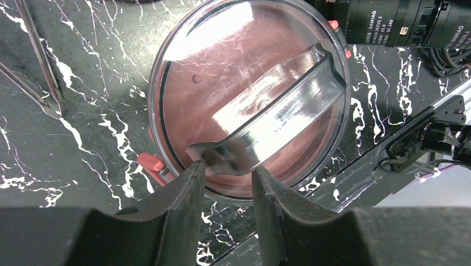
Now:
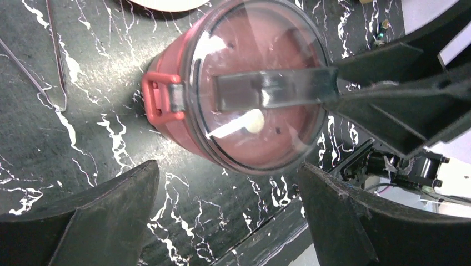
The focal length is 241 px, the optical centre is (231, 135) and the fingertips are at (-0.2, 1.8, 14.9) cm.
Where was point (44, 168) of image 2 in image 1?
[59, 169]
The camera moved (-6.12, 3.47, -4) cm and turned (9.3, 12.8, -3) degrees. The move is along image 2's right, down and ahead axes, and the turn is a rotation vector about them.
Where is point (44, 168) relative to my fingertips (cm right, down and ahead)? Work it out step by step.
Same point in image 1: (59, 169)
Lens distortion: small
Corrected for the turn = (59, 169) rotated by (-9.3, -12.8, 3) degrees = (-53, 210)
Shift in x = -53 - 44 = -97 px
Pixels from centre = -53 - 231 = -284 px
Depth = (focal length * move right - pixels from centre * move ahead) / shift = (241 * (-6.12) - (-284) * (-4)) / (-97) = (-1474.92 - 1136) / (-97) = -2610.92 / (-97) = 26.9 cm
Right of the camera: about -21.1 cm
Down from the camera: about 3.7 cm
Offset = (right, down, depth) - fingertips = (-21.1, 3.7, 26.9) - (-0.2, 1.8, 14.9) = (-20.9, 1.9, 12.0) cm
Would closing now pinch that exact spot? no
